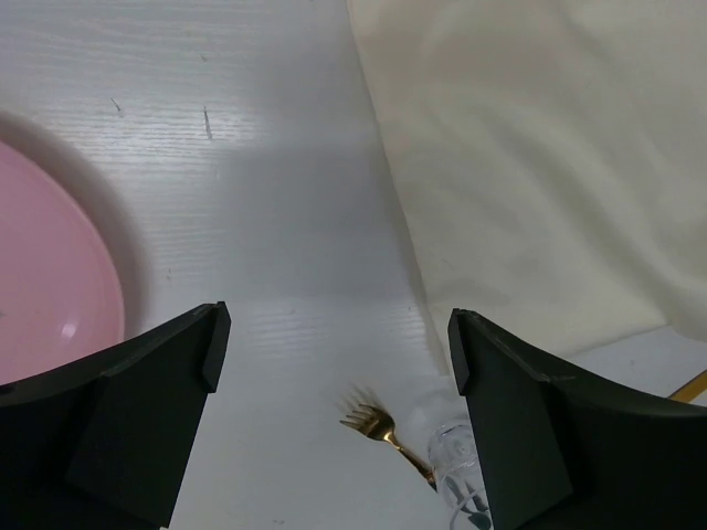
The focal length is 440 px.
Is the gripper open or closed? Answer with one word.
Open

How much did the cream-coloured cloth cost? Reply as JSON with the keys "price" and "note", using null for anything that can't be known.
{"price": null, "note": "The photo doesn't show what the cloth cost."}

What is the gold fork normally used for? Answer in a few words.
Picking up and eating food

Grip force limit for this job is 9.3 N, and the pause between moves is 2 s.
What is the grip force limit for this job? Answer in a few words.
9.3 N

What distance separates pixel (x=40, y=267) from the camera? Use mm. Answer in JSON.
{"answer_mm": 243}

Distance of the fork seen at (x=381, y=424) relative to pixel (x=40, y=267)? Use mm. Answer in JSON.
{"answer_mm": 241}

